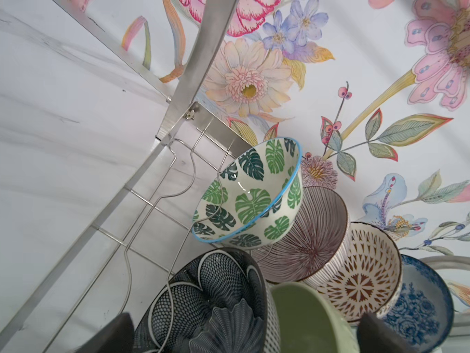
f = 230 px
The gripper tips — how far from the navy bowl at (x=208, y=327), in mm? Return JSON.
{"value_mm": 99}
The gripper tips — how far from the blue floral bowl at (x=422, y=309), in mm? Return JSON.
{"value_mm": 286}
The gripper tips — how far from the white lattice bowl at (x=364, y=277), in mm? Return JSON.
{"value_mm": 194}
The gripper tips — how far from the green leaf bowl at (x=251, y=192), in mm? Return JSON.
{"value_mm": 184}
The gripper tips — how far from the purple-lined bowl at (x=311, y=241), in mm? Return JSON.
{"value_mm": 188}
